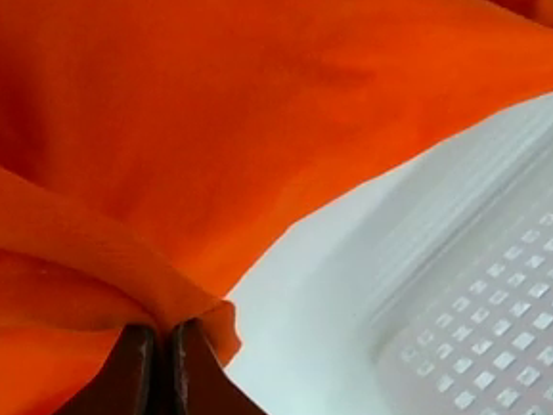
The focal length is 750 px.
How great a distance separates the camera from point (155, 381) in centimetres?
10.3

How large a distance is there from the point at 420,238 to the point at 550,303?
0.06 m

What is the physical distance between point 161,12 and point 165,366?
0.15m

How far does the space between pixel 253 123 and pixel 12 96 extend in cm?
8.0

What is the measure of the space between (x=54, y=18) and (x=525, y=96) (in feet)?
0.53

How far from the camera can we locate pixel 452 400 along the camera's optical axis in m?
0.29

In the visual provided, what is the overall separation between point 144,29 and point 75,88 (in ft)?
0.10

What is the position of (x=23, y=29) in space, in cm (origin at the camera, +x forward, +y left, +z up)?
(21.7, 7.5, 5.3)

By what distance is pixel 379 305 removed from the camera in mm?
339

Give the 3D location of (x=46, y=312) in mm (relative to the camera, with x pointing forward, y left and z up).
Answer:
(152, 48, -22)

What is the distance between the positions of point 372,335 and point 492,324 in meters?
0.06

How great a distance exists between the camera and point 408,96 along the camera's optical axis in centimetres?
26.8

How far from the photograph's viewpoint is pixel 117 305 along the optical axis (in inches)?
5.89

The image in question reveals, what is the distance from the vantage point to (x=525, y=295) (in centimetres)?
30.7

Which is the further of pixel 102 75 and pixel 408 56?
pixel 408 56

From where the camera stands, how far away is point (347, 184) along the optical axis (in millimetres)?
282

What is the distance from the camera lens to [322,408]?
0.35 m

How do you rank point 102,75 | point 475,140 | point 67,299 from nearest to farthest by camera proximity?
1. point 67,299
2. point 102,75
3. point 475,140

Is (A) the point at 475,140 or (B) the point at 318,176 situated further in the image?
(A) the point at 475,140

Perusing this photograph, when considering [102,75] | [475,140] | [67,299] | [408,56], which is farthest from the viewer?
[475,140]

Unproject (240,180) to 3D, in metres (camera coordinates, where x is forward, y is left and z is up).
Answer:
(0.257, 0.013, 0.009)

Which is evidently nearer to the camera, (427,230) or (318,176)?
(318,176)

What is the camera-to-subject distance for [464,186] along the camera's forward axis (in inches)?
13.21
